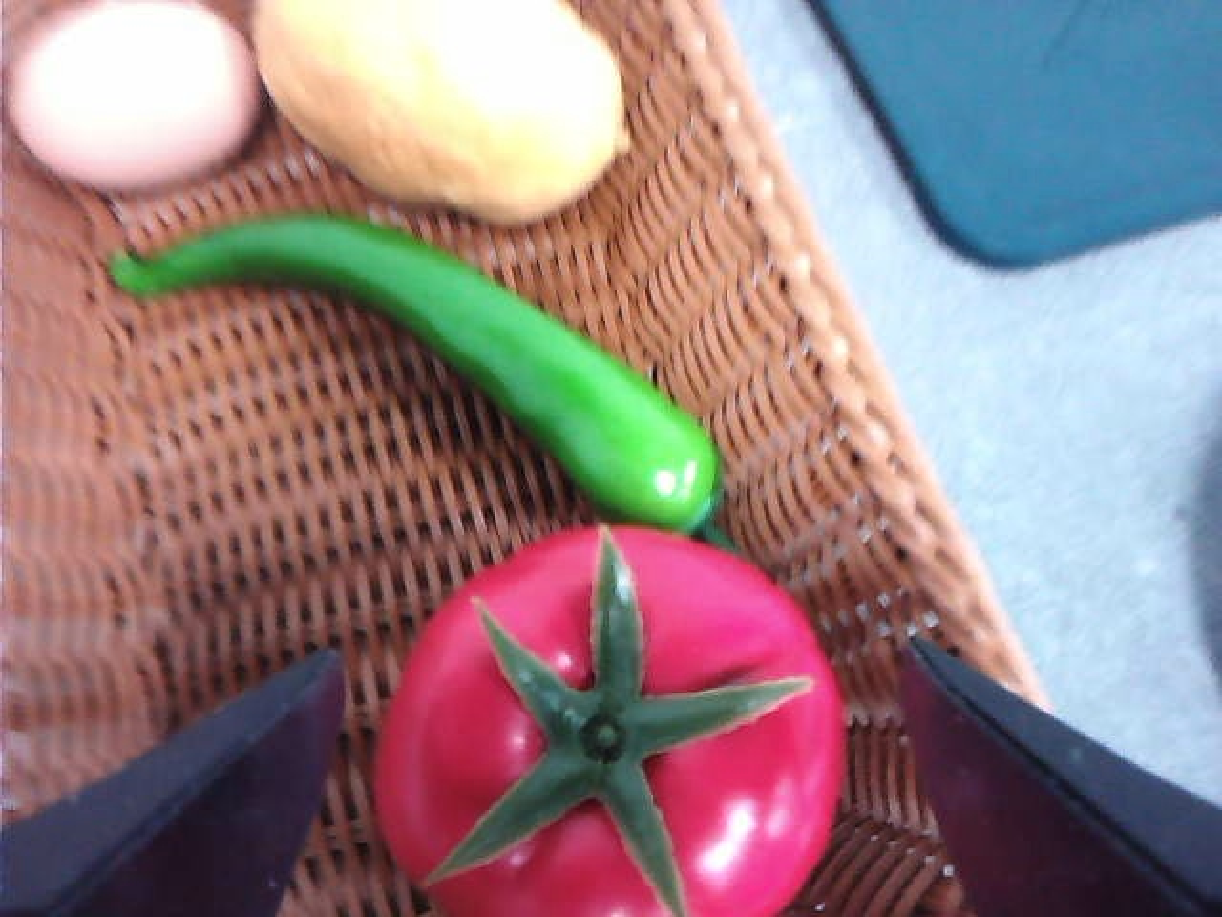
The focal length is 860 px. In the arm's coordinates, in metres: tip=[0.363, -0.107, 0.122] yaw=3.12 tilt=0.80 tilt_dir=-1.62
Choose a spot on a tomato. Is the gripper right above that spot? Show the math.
Tomato: pixel (745, 793)
Going straight down, the gripper lands at: (630, 686)
Gap right in the picture ~ 0.017 m
Gap up in the picture ~ -0.015 m
Picture right, in the arm's axes = (cos(yaw), sin(yaw)) = (cos(3.12), sin(3.12)) = (-1.000, 0.022)
Picture up, in the arm's axes = (-sin(yaw), cos(yaw)) = (-0.022, -1.000)
Move = gap right * picture right + gap up * picture up = 0.017 * (-1.000, 0.022) + (-0.015) * (-0.022, -1.000) = (-0.017, 0.015) m
Target = tip + move = (0.363, -0.107) + (-0.017, 0.015) = (0.346, -0.092) m
Length of the move = sqrt((-0.017)**2 + 0.015**2) = 0.023 m
Lined up (within 0.02 m)? 0.023 >= 0.02, so no
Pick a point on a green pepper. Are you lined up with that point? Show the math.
Green pepper: pixel (642, 459)
Going straight down, the gripper lands at: (630, 686)
Gap right in the picture ~ 0.005 m
Gap up in the picture ~ 0.055 m
Picture right, in the arm's axes = (cos(yaw), sin(yaw)) = (cos(3.12), sin(3.12)) = (-1.000, 0.022)
Picture up, in the arm's axes = (-sin(yaw), cos(yaw)) = (-0.022, -1.000)
Move = gap right * picture right + gap up * picture up = 0.005 * (-1.000, 0.022) + 0.055 * (-0.022, -1.000) = (-0.006, -0.055) m
Target = tip + move = (0.363, -0.107) + (-0.006, -0.055) = (0.357, -0.162) m
Length of the move = sqrt((-0.006)**2 + (-0.055)**2) = 0.055 m
Lined up (within 0.02 m)? 0.055 >= 0.02, so no
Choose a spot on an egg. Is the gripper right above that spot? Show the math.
Egg: pixel (134, 94)
Going straight down, the gripper lands at: (630, 686)
Gap right in the picture ~ -0.116 m
Gap up in the picture ~ 0.144 m
Picture right, in the arm's axes = (cos(yaw), sin(yaw)) = (cos(3.12), sin(3.12)) = (-1.000, 0.022)
Picture up, in the arm's axes = (-sin(yaw), cos(yaw)) = (-0.022, -1.000)
Move = gap right * picture right + gap up * picture up = -0.116 * (-1.000, 0.022) + 0.144 * (-0.022, -1.000) = (0.113, -0.147) m
Target = tip + move = (0.363, -0.107) + (0.113, -0.147) = (0.476, -0.254) m
Length of the move = sqrt(0.113**2 + (-0.147)**2) = 0.185 m
Lined up (within 0.02 m)? 0.185 >= 0.02, so no
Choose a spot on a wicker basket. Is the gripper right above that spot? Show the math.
Wicker basket: pixel (252, 482)
Going straight down, the gripper lands at: (630, 686)
Gap right in the picture ~ -0.091 m
Gap up in the picture ~ 0.063 m
Picture right, in the arm's axes = (cos(yaw), sin(yaw)) = (cos(3.12), sin(3.12)) = (-1.000, 0.022)
Picture up, in the arm's axes = (-sin(yaw), cos(yaw)) = (-0.022, -1.000)
Move = gap right * picture right + gap up * picture up = -0.091 * (-1.000, 0.022) + 0.063 * (-0.022, -1.000) = (0.090, -0.065) m
Target = tip + move = (0.363, -0.107) + (0.090, -0.065) = (0.453, -0.172) m
Length of the move = sqrt(0.090**2 + (-0.065)**2) = 0.111 m
Lined up (within 0.02 m)? 0.111 >= 0.02, so no
